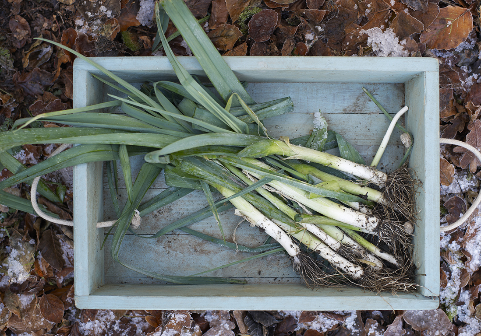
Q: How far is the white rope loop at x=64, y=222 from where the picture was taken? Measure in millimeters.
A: about 641 millimeters
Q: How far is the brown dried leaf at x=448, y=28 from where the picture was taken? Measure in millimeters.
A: about 693 millimeters
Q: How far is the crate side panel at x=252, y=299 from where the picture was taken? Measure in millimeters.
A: about 591 millimeters
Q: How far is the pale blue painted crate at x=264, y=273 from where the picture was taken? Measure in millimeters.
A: about 674 millimeters
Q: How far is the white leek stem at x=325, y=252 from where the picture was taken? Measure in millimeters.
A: about 634 millimeters
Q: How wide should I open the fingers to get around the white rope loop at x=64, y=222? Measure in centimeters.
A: about 18.6 centimeters
